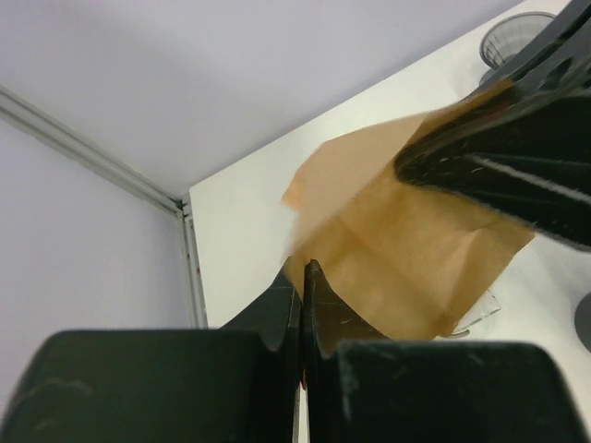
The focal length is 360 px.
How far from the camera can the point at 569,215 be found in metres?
0.117

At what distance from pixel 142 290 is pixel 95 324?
11.5 centimetres

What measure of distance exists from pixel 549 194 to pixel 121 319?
1.918ft

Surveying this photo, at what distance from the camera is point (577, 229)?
117mm

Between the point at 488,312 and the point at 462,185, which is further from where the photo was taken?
the point at 488,312

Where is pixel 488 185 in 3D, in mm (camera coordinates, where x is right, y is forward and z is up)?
(69, 132, 13)

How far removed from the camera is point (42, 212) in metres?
0.510

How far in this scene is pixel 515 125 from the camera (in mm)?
107

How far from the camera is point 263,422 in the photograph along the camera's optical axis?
0.050 m

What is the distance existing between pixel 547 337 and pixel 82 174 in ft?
2.372

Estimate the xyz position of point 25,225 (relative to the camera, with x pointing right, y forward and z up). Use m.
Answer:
(-0.370, 0.480, -0.005)

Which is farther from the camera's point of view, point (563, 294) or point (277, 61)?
point (277, 61)

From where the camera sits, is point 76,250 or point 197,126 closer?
point 76,250

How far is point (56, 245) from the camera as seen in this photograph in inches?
19.99

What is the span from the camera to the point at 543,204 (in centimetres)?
12.2

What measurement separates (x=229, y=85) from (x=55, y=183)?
0.317m

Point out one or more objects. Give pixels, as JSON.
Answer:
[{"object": "brown paper coffee filter", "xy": [406, 241]}]

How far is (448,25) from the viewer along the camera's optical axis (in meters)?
0.625
